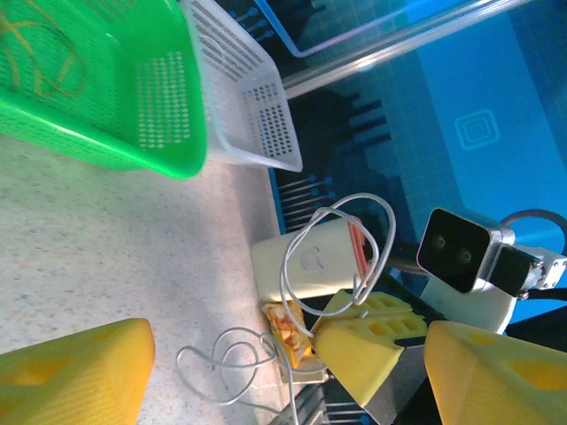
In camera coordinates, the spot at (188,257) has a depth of 49.3 cm.
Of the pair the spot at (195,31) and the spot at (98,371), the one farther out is the spot at (195,31).
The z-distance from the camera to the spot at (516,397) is 5.8 cm.
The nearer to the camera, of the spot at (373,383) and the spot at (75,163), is the spot at (373,383).
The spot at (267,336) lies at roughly 63.1 cm from the camera.
